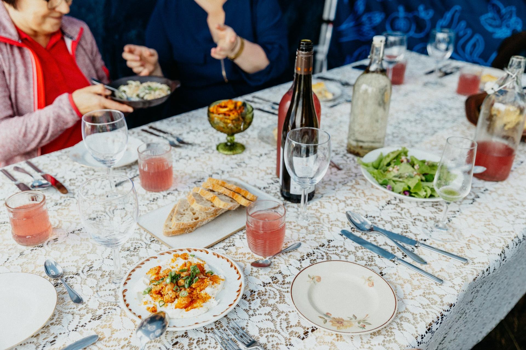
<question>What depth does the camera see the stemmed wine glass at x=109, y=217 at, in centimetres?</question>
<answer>97.7 centimetres.</answer>
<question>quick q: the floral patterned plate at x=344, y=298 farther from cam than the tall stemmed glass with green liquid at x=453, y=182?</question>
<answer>no</answer>
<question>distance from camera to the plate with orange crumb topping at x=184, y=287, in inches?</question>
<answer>The camera is 39.0 inches from the plate with orange crumb topping at x=184, y=287.</answer>
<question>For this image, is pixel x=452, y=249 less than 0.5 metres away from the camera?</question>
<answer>no</answer>
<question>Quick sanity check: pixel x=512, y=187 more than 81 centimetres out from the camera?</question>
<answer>yes</answer>
